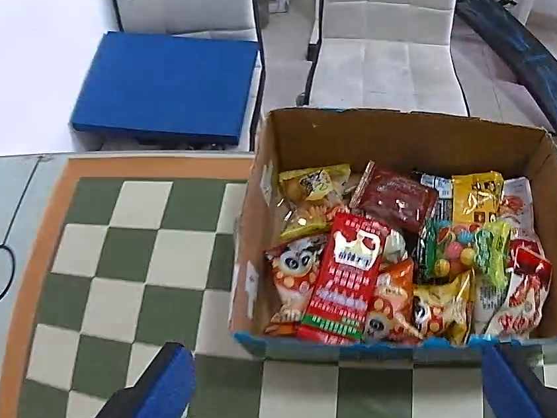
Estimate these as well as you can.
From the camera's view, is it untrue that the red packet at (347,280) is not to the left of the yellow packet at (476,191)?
yes
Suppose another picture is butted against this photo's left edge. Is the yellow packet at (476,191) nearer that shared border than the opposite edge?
no
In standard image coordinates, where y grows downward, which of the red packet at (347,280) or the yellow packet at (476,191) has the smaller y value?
the yellow packet
